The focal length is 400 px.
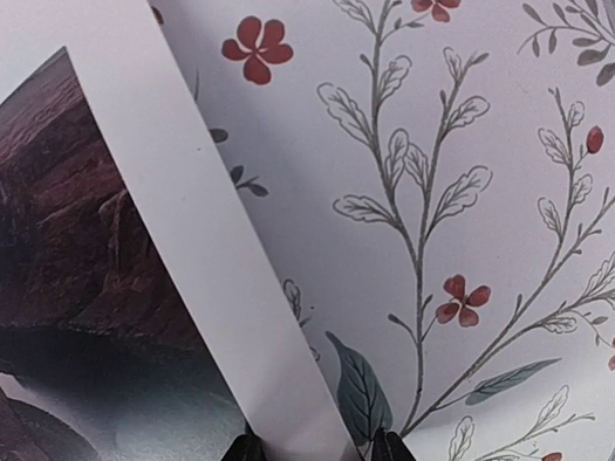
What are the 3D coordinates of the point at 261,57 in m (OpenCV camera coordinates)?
(-0.011, -0.041, 0.088)

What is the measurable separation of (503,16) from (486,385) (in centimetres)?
9.8

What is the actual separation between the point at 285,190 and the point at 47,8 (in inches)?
3.35

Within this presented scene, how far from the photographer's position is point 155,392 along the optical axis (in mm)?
91

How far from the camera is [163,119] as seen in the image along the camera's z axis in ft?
0.275

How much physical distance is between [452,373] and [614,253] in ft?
0.191

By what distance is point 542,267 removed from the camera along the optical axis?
9.1cm

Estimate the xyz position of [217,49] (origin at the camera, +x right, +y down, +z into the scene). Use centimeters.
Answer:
(-2.2, -4.4, 8.8)

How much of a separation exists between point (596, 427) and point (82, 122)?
6.91 inches

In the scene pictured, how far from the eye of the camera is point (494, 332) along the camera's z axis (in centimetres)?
9.3

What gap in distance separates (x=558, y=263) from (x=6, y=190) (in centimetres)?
15.0

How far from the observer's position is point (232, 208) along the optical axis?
0.280 ft

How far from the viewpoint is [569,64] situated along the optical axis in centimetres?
8.5

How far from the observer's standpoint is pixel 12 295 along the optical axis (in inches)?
3.58

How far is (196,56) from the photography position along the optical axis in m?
0.088

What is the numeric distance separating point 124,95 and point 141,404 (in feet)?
0.256

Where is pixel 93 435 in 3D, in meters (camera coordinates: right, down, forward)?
(-0.063, 0.060, 0.095)

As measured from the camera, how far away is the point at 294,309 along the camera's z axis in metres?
0.094
